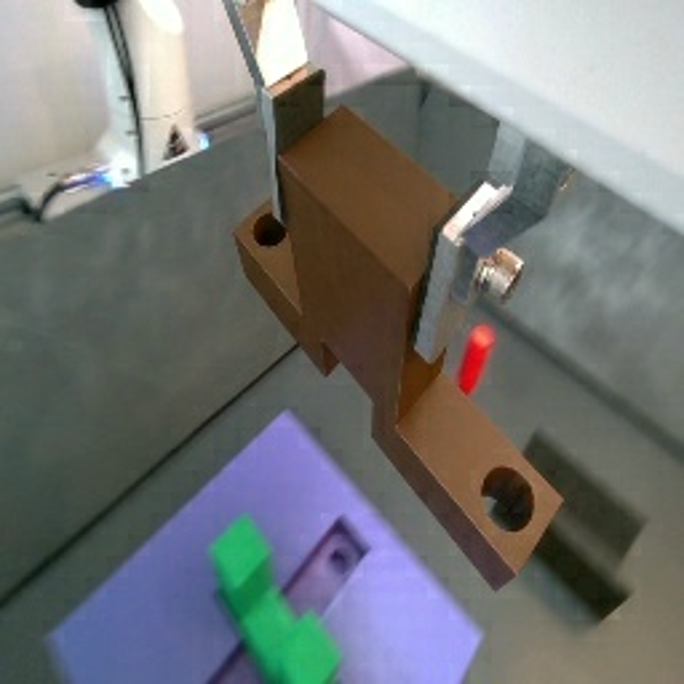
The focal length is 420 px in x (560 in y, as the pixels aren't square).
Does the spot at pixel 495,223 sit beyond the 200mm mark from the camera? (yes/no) No.
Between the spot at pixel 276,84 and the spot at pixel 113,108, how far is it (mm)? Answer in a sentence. distance from the spot at pixel 113,108 to the spot at pixel 276,84 is roughly 508mm
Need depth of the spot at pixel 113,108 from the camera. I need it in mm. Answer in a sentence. From the lens, the spot at pixel 113,108 is about 541mm away.
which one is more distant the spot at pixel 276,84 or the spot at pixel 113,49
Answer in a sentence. Depth comparison of the spot at pixel 276,84 and the spot at pixel 113,49: the farther is the spot at pixel 113,49.
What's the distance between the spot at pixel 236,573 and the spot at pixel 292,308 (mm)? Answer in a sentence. Measured in 3D, the distance from the spot at pixel 236,573 to the spot at pixel 292,308 is 150mm.
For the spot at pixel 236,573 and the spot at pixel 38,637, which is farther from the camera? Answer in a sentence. Looking at the spot at pixel 236,573 and the spot at pixel 38,637, the one further back is the spot at pixel 38,637.
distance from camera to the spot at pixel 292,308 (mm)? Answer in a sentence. The picture puts the spot at pixel 292,308 at a depth of 223mm.
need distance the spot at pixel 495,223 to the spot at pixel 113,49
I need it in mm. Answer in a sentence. The spot at pixel 113,49 lies at a distance from the spot at pixel 495,223 of about 552mm.
